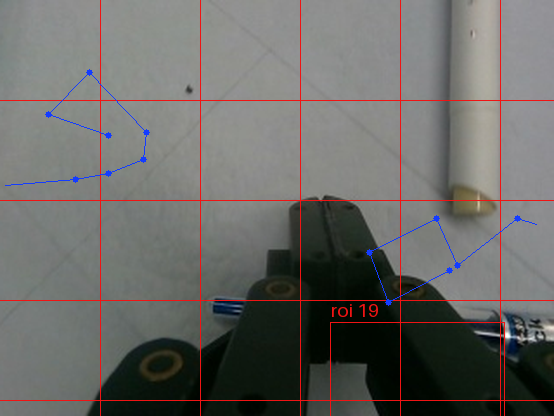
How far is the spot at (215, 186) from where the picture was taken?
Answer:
~11.7 centimeters
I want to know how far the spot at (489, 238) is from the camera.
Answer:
~10.7 centimeters
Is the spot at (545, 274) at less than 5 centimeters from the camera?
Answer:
no
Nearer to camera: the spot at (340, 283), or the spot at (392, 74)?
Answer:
the spot at (340, 283)
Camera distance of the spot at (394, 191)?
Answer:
~11.2 centimeters
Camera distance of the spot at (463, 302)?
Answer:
~10.6 centimeters
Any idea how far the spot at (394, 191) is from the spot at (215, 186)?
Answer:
~5.4 centimeters
